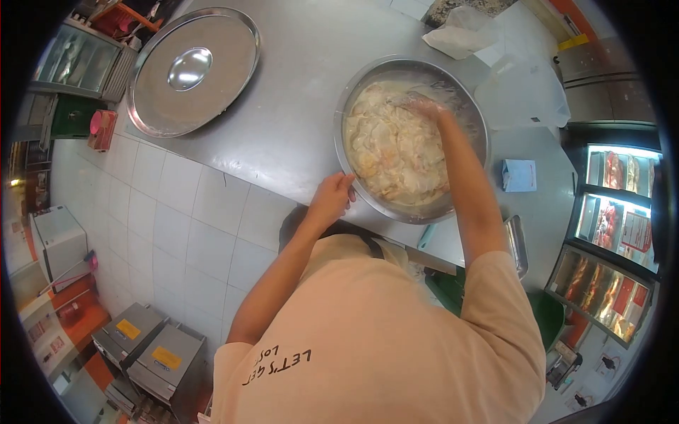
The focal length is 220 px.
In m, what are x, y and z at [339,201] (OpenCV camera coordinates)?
(0.006, -0.021, 0.378)

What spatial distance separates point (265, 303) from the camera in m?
0.326

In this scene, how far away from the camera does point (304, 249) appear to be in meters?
0.350

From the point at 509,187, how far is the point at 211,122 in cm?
91.8

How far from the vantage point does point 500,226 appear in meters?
0.265

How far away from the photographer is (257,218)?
1357 mm

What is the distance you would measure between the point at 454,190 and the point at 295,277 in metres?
0.310

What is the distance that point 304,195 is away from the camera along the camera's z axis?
541mm

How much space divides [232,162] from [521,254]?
101.7 cm

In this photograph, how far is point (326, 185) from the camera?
0.391m

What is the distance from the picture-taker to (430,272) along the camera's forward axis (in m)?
1.489

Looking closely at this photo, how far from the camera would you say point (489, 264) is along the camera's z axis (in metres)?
0.228

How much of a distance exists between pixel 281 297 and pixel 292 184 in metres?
0.295

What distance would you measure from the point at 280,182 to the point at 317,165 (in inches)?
4.09

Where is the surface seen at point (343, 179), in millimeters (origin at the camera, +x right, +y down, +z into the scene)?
(14, -63, 400)

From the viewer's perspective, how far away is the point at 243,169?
0.523 m

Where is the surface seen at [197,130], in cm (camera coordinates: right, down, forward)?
(-38.0, -23.0, 48.1)
